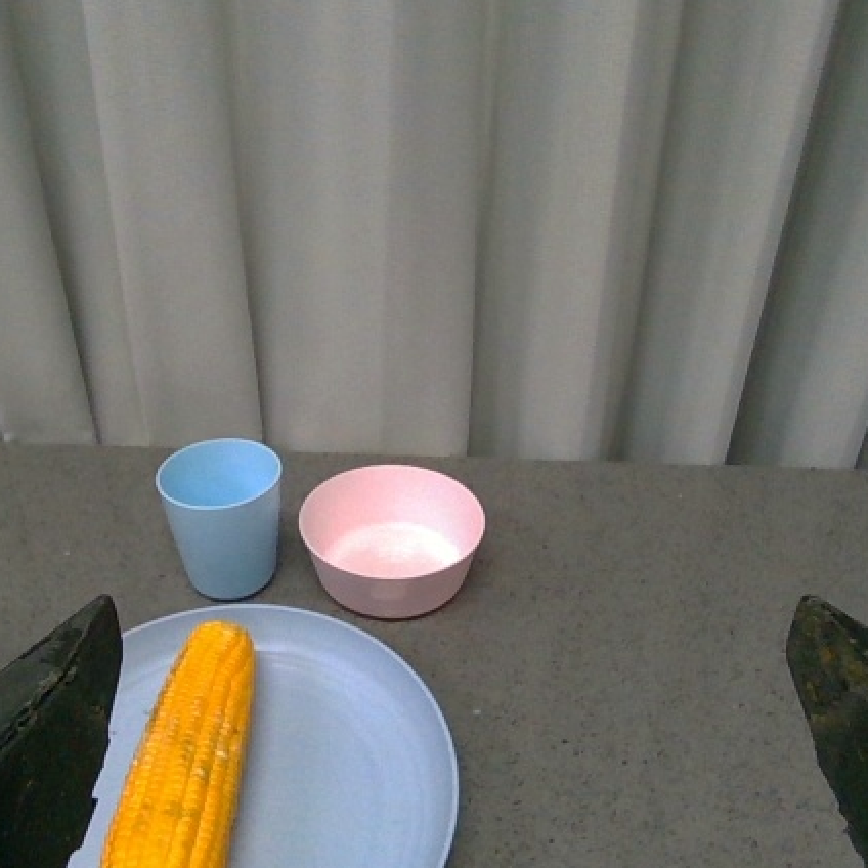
Question: Which way must the camera pan, right or left, for the corn to arrive at the middle of the frame?
Answer: Left

Question: Is the pixel column number of the corn lower than that of the image's centre column?
Answer: Yes

